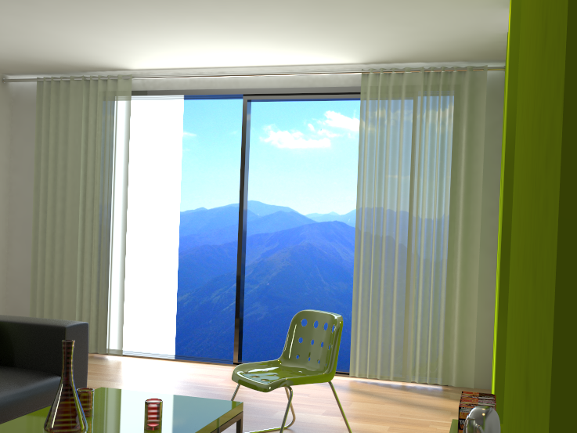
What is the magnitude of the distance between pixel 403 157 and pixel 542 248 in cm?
522

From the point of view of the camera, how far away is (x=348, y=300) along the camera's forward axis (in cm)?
1218

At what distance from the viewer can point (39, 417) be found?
3.06 m

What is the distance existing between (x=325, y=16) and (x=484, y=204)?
2077mm

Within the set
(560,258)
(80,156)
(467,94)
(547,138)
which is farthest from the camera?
(80,156)

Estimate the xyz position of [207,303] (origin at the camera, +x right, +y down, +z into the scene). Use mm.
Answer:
(-1433, 1548, 12329)

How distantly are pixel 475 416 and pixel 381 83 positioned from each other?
4002 millimetres

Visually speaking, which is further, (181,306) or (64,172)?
(181,306)

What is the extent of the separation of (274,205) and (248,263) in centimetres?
114

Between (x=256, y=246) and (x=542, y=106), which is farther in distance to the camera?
(x=256, y=246)

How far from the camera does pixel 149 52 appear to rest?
5.76m

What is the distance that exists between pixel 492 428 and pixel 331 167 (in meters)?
10.3

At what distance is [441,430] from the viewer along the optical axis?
14.1 ft

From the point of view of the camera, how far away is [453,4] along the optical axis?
426cm

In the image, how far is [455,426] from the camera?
9.91ft

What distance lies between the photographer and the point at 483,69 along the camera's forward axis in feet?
18.2

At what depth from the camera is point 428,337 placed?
5.61 meters

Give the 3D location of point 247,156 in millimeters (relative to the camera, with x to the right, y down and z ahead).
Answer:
(-367, -536, 6326)

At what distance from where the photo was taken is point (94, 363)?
20.0 feet

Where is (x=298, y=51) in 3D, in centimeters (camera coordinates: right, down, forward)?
(8, -129, 550)

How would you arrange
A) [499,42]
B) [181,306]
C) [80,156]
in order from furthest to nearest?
1. [181,306]
2. [80,156]
3. [499,42]

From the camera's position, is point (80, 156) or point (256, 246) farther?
point (256, 246)

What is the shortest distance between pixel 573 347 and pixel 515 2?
313 centimetres
